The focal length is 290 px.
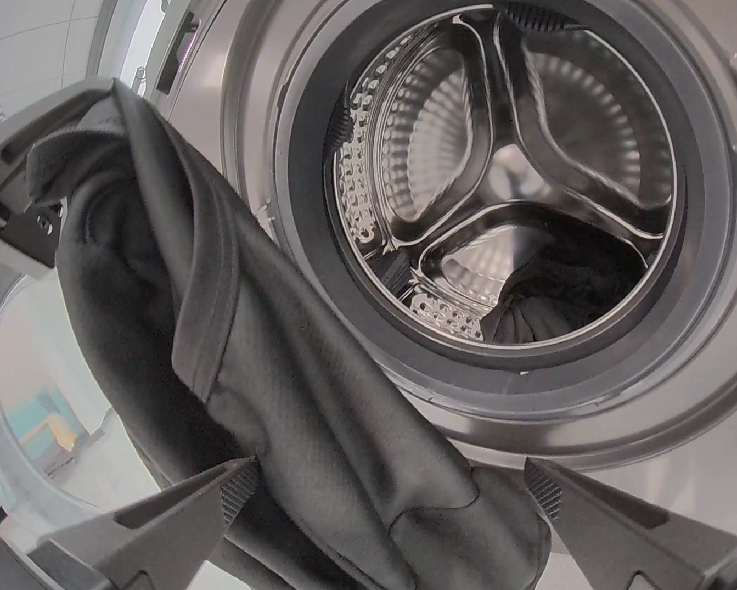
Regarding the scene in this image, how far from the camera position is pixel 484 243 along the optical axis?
456 mm

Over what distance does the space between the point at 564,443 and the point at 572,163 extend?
34.8 cm

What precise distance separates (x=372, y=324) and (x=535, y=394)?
0.167 m

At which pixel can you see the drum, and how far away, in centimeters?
[515,171], 35.9 centimeters

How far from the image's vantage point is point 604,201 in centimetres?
31.2

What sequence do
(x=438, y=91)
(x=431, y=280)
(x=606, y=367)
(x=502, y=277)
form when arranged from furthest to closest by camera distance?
(x=431, y=280) → (x=502, y=277) → (x=438, y=91) → (x=606, y=367)

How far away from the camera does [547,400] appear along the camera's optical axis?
7.07 inches

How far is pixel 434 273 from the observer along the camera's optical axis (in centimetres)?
53.9

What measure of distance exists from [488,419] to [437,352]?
0.087 meters

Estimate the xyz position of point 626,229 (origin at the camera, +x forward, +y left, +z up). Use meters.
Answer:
(0.309, -0.363, 0.101)

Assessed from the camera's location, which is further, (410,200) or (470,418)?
(410,200)

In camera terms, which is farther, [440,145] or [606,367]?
[440,145]

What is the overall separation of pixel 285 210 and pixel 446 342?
0.679ft

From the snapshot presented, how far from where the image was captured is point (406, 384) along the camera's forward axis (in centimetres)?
26.4

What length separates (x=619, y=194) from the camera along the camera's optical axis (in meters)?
0.298

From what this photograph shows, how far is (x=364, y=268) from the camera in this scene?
1.073 feet

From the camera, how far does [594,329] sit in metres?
0.199

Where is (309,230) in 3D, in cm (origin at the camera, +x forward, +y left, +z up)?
(26.5, 5.6, 6.1)
